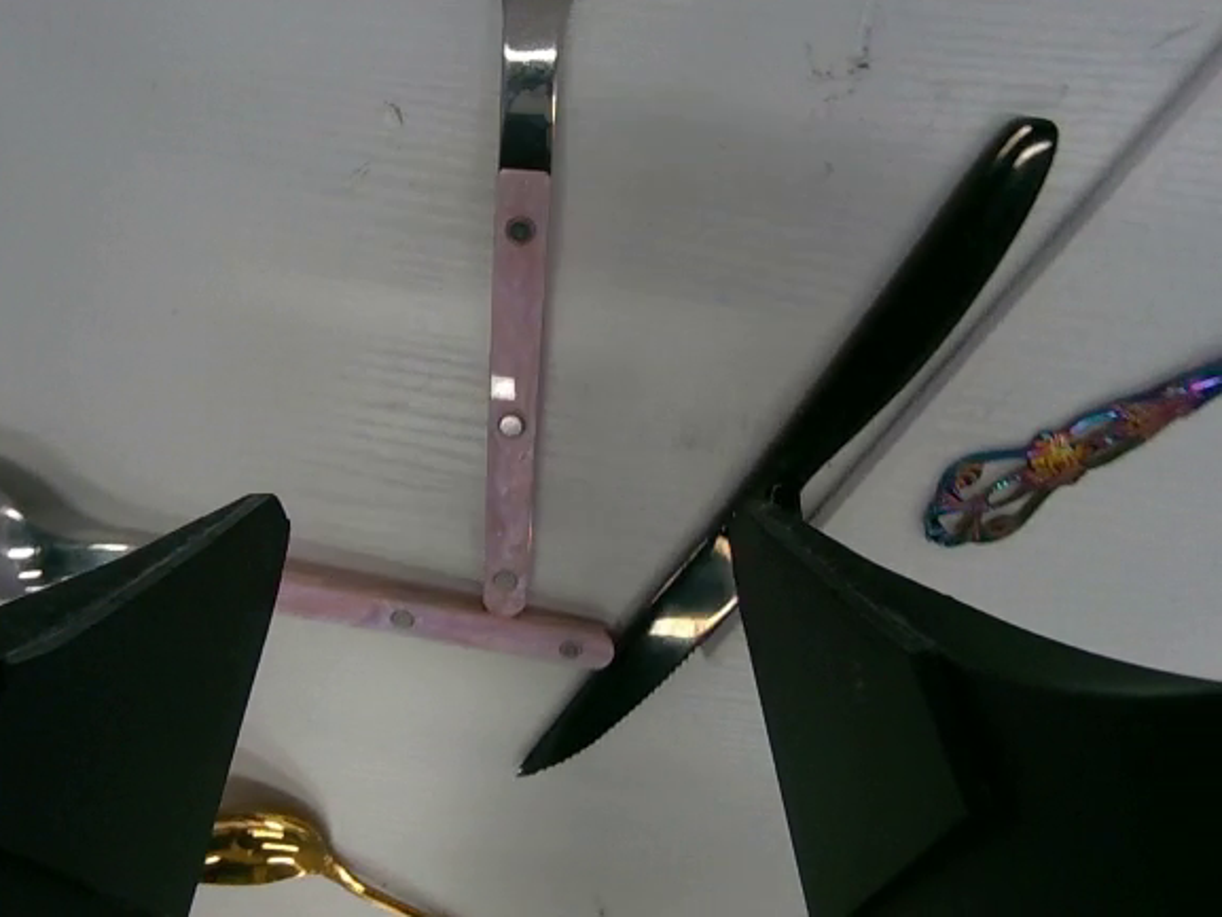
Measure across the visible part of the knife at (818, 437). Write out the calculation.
Physical size: about 19.6 cm
Opposite edges: (584, 748), (1053, 126)
Size in pixels = sqrt((1053 - 584)^2 + (748 - 126)^2) = 779 px
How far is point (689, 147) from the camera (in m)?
0.175
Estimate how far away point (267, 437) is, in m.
0.212
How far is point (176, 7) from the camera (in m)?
0.171
